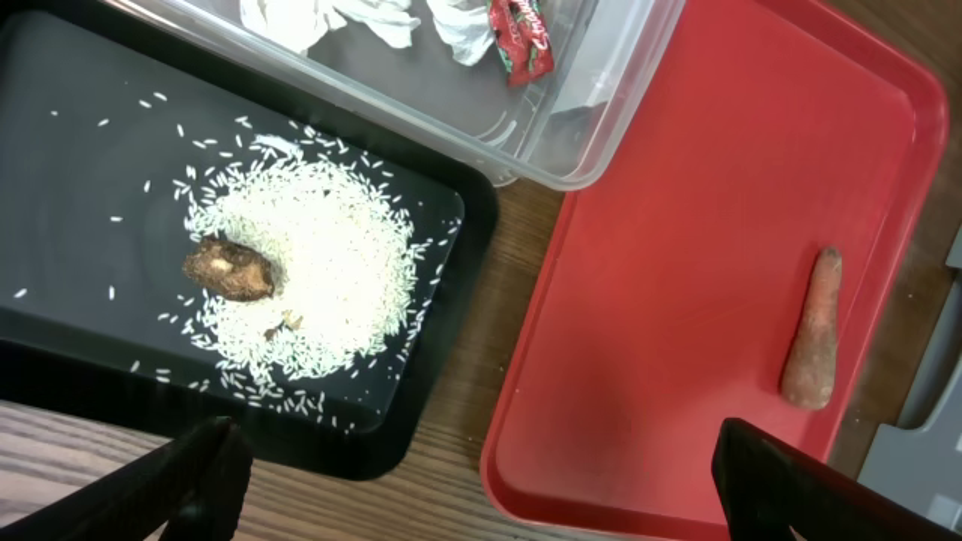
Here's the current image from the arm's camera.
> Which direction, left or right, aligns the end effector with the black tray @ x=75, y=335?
Left
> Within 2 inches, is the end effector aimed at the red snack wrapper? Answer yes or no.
No
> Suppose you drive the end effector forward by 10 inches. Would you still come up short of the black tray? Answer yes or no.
No
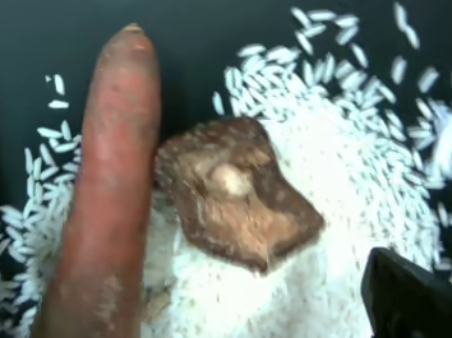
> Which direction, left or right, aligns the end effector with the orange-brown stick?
Left
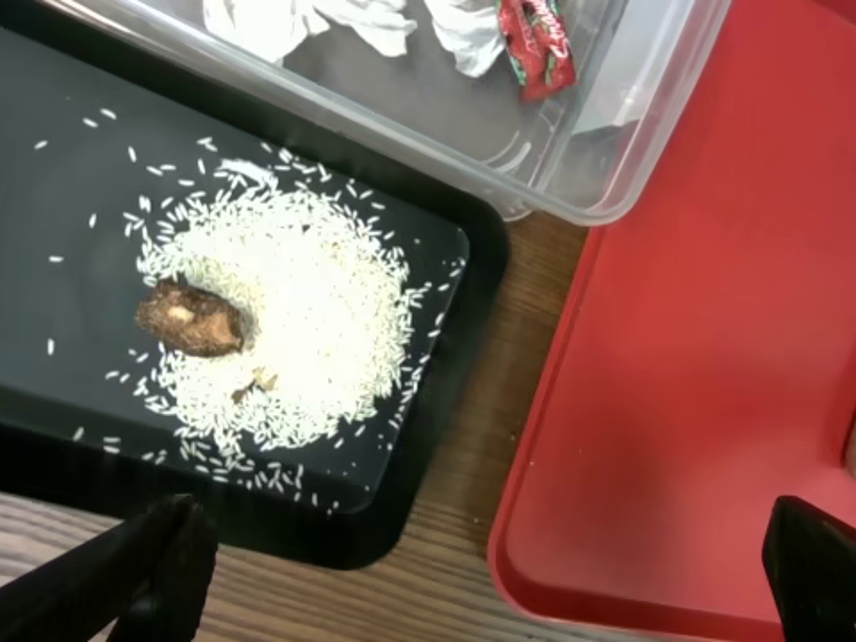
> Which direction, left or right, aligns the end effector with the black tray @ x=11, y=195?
Left
